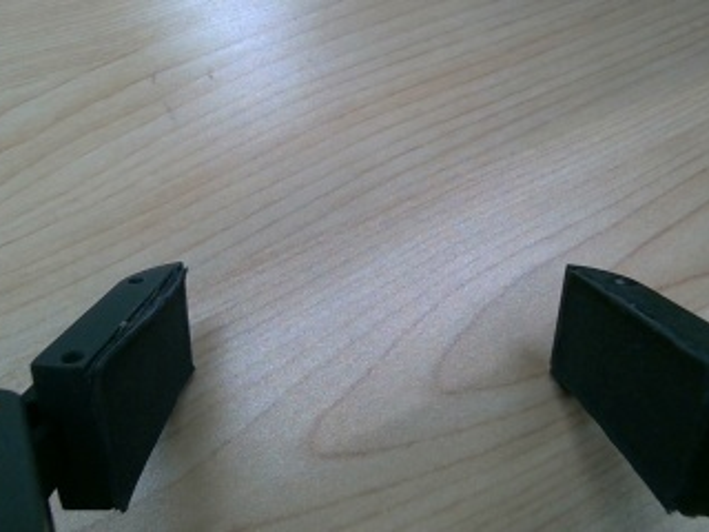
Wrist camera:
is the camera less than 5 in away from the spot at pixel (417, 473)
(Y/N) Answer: Y
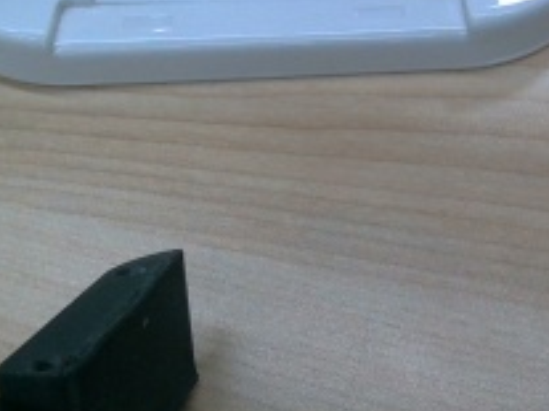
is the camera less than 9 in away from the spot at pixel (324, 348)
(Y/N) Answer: Y
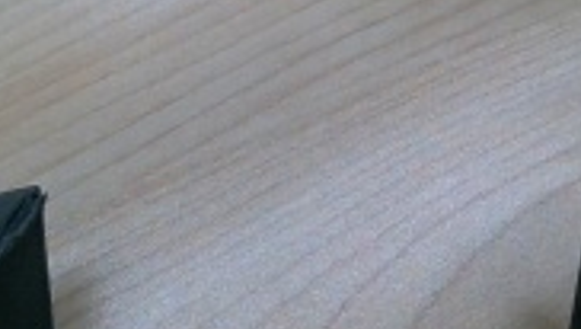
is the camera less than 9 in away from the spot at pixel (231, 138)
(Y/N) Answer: Y
